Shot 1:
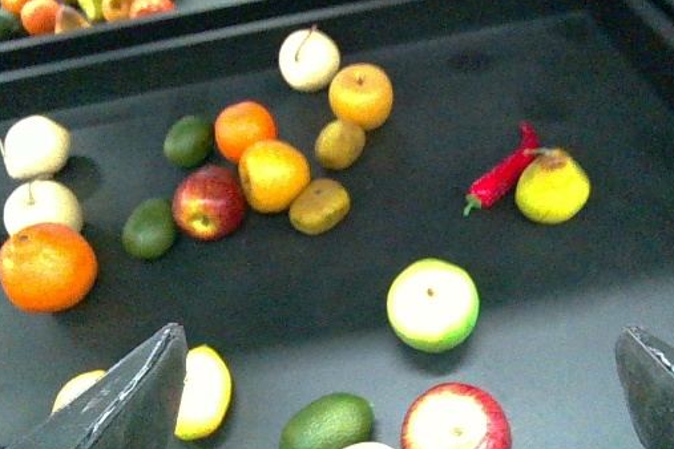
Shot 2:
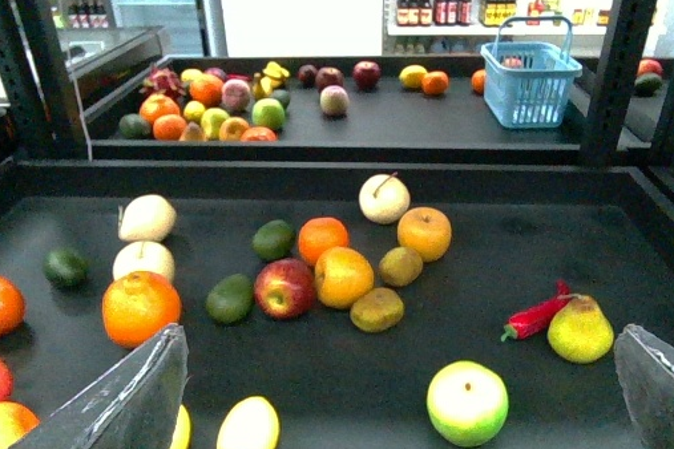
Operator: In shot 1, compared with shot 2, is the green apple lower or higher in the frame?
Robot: Higher.
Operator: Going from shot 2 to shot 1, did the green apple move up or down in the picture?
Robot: Up.
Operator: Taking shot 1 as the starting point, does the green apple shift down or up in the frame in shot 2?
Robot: Down.
